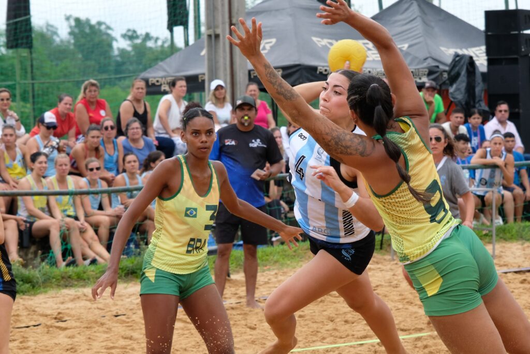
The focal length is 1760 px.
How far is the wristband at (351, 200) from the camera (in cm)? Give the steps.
Endpoints: (357, 194), (346, 207)
Physical size: about 7.0 cm
Apparent size = sqrt((357 - 346)^2 + (207 - 194)^2) = 17 px
Depth = focal length * physical size / apparent size = 1760 * 7.0 / 17 = 724.7 cm
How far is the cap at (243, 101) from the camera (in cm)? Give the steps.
Endpoints: (234, 105), (256, 104)
Physical size: about 17.3 cm
Apparent size = sqrt((256 - 234)^2 + (105 - 104)^2) = 22 px
Depth = focal length * physical size / apparent size = 1760 * 17.3 / 22 = 1384.0 cm
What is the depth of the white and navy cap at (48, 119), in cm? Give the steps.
Endpoints: (38, 120), (57, 120)
Physical size: about 19.5 cm
Apparent size = 57 - 38 = 19 px
Depth = focal length * physical size / apparent size = 1760 * 19.5 / 19 = 1806.3 cm
